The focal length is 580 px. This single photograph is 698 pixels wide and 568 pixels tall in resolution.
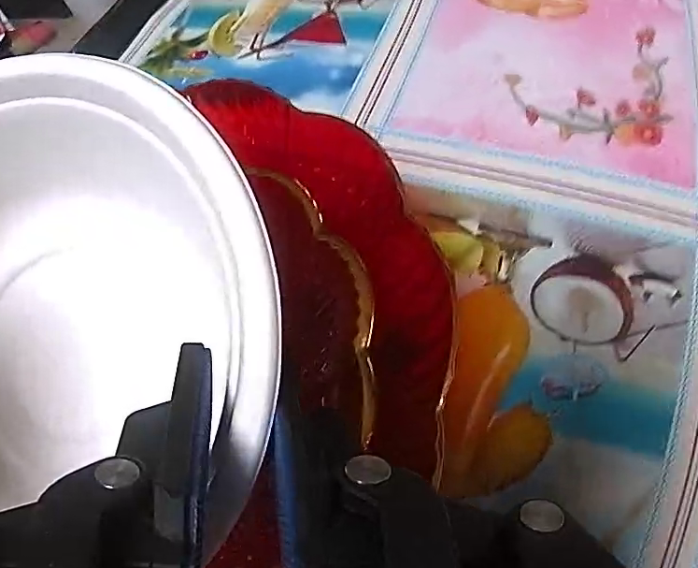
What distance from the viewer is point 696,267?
16.6cm

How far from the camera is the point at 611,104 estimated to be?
0.667ft

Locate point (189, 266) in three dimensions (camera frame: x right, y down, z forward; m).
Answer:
(-0.041, -0.004, 0.143)

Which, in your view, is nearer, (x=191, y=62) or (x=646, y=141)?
(x=646, y=141)

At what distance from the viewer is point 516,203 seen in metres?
0.191

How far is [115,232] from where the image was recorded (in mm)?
151

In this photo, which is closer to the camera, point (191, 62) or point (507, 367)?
point (507, 367)

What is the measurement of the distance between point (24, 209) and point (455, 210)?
5.46 inches

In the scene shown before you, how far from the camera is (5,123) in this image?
0.133m

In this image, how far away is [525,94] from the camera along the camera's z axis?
21.4 centimetres

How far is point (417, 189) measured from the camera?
0.660 ft

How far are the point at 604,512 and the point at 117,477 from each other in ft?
0.411

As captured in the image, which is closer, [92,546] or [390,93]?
[92,546]

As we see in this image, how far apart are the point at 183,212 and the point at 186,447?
0.067m

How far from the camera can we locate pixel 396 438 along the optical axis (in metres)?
0.125

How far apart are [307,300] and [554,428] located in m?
0.079

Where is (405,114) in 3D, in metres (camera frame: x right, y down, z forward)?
(0.024, -0.066, 0.220)
